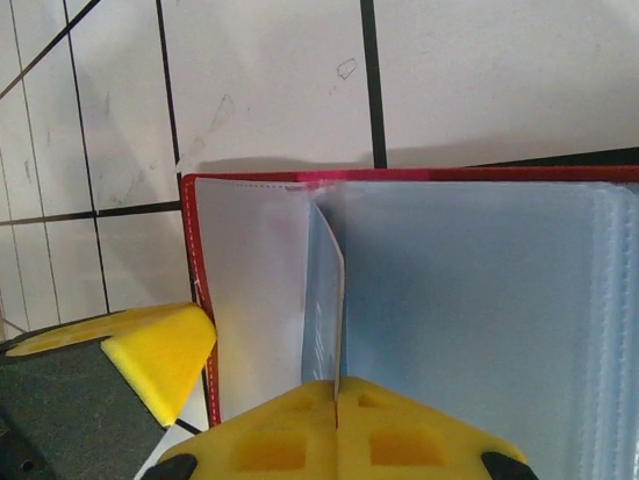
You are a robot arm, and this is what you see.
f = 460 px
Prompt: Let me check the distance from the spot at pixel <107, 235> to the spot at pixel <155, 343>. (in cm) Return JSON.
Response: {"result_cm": 11.8}

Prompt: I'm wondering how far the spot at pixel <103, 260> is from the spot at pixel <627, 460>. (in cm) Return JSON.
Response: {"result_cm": 24.9}

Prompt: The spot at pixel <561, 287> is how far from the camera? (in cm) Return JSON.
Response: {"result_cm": 7.4}

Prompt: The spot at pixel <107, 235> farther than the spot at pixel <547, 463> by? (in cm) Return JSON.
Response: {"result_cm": 16.5}

